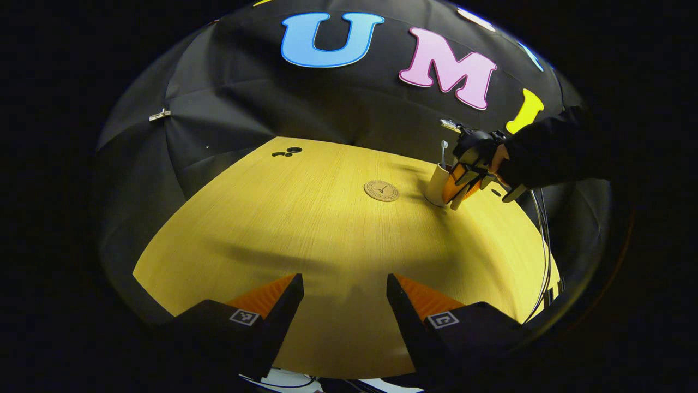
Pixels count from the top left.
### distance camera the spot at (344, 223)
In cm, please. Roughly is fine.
Maybe 32 cm.

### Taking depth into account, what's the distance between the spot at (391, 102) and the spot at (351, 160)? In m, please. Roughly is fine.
That's roughly 0.27 m.

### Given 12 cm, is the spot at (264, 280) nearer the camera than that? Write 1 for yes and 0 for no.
0

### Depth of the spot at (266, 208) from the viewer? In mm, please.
Looks like 320 mm.

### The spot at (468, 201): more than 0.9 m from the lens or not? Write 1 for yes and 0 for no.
0

